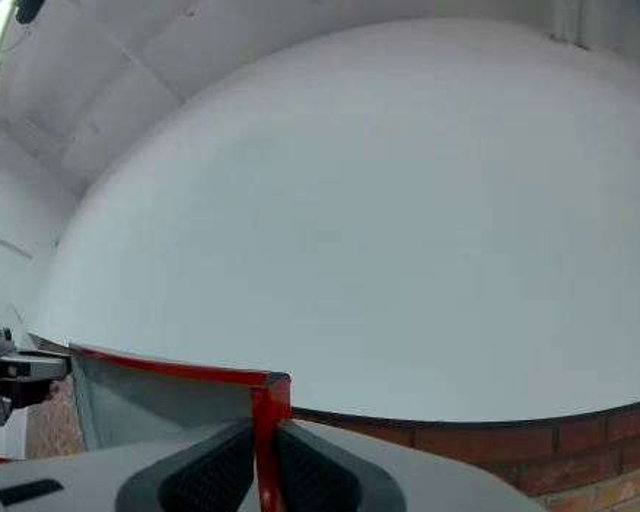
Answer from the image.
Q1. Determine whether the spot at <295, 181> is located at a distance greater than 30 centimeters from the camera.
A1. Yes.

